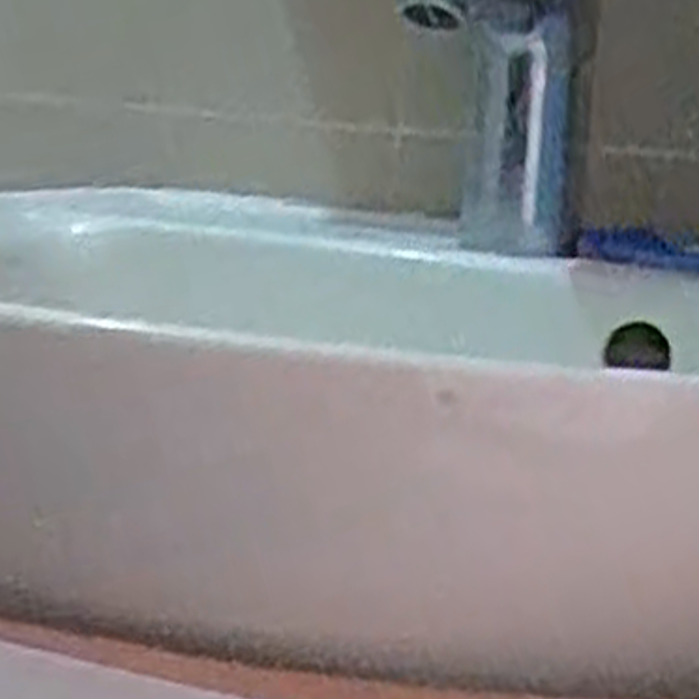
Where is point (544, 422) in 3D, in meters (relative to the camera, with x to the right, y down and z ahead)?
(0.041, 0.015, 0.308)

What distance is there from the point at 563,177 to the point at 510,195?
0.024 meters

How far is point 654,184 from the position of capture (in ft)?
2.073

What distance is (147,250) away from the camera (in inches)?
26.57

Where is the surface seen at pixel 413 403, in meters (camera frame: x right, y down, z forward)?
(0.013, 0.011, 0.302)

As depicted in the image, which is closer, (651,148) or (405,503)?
(405,503)

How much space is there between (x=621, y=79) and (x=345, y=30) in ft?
0.395

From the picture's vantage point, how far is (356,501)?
0.322m

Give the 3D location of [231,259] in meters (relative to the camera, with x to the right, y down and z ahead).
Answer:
(-0.050, -0.038, 0.658)

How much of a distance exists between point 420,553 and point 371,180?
0.448 metres

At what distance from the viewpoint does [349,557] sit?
0.331 meters

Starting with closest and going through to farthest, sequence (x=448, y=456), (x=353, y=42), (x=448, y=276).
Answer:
(x=448, y=456) → (x=448, y=276) → (x=353, y=42)

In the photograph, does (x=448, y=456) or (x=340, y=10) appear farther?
(x=340, y=10)

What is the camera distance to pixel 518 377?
0.302m

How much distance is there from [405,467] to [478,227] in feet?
1.146

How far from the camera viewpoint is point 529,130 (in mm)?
605

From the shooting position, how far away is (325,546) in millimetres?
330

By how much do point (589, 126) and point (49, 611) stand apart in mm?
342

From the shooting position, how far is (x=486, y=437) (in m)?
0.310

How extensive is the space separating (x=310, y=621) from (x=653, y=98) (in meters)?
0.341

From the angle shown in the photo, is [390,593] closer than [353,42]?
Yes

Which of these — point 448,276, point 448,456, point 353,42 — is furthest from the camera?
point 353,42

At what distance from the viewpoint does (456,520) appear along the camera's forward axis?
32.5 cm
